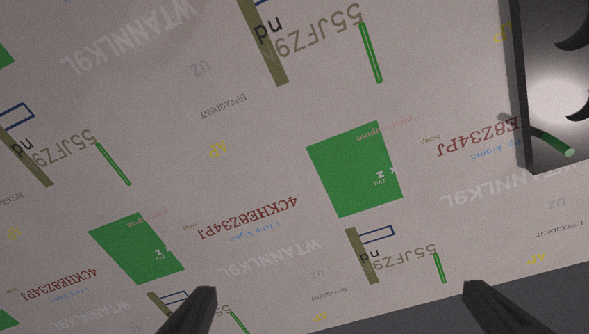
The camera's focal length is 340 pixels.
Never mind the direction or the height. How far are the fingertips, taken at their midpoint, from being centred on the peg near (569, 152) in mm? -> 164 mm.
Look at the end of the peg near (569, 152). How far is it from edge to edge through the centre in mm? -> 6 mm.
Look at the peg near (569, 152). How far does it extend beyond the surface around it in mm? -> 25 mm.
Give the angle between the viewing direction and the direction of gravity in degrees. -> 29 degrees.
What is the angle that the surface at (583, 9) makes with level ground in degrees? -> 0 degrees.
